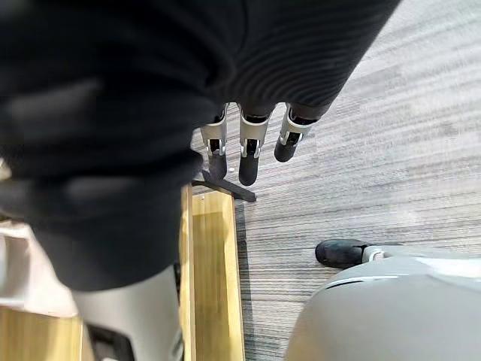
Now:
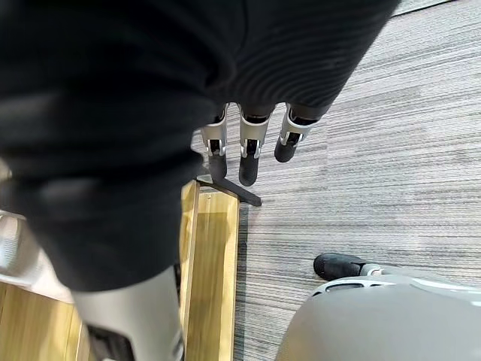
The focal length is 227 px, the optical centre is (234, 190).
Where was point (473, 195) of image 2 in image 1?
[463, 165]
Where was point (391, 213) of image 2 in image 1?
[385, 192]
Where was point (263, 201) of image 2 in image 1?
[257, 196]
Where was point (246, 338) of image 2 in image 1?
[256, 336]
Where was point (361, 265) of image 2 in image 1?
[362, 247]
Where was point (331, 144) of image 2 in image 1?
[319, 132]
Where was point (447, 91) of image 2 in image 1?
[427, 67]
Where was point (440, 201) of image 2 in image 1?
[432, 174]
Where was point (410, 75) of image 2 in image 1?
[389, 55]
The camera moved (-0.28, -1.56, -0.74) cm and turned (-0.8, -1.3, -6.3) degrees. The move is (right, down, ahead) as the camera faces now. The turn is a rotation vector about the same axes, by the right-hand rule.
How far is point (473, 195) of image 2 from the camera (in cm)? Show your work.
In image 1: (463, 165)
Lens distortion: small
Corrected for the turn = (463, 165) rotated by (0.8, 1.3, 6.3) degrees = (475, 187)
Shift in y = 187 - 195 = -8 px, too small to triangulate
Depth ≈ 42.6 cm
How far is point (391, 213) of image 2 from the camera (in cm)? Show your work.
In image 1: (385, 192)
Lens distortion: small
Corrected for the turn = (385, 192) rotated by (0.8, 1.3, 6.3) degrees = (391, 206)
Shift in y = 206 - 213 = -7 px, too small to triangulate
Depth ≈ 48.3 cm
